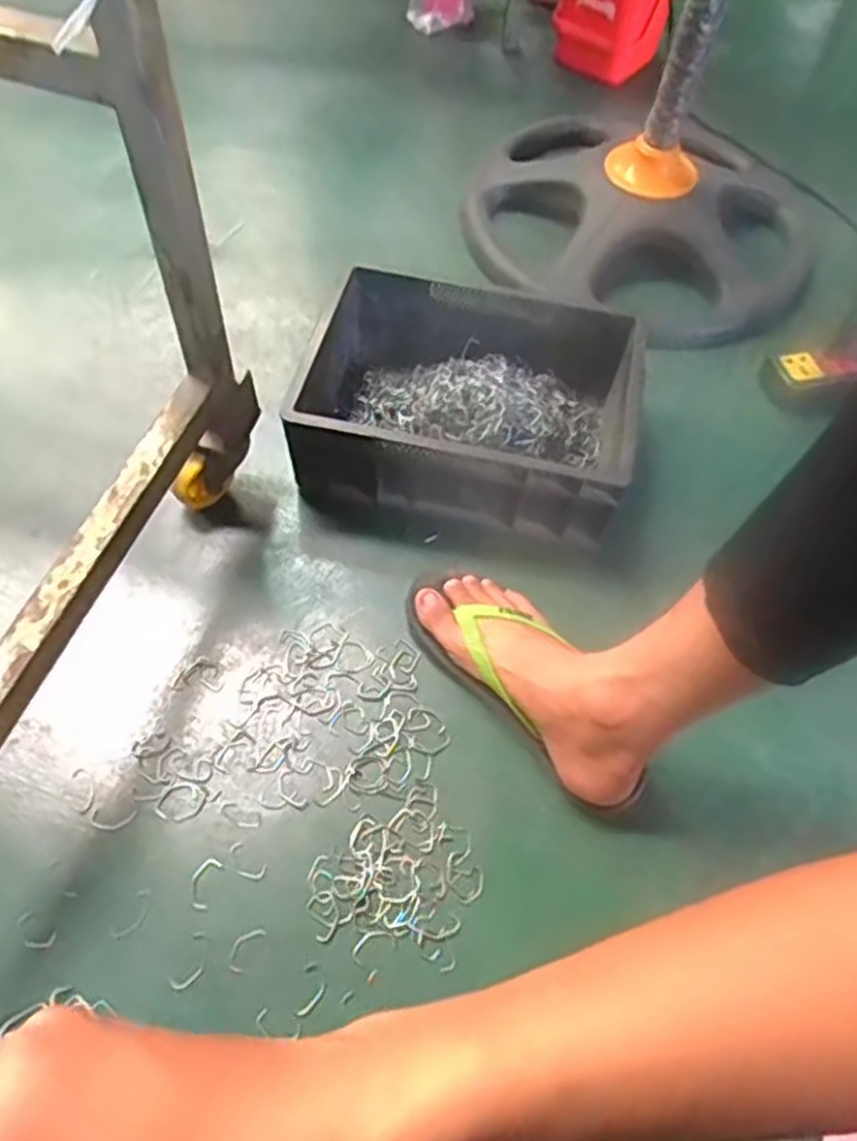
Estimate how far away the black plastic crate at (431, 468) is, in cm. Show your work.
Endpoints: (292, 384), (637, 438)
True size: about 37.2 cm
Size in the image = sqrt((637 - 292)^2 + (438 - 384)^2) = 349 px
Focal length: about 750 px
Distance = focal length * true size / size in the image = 750 * 37.2 / 349 = 79.9 cm
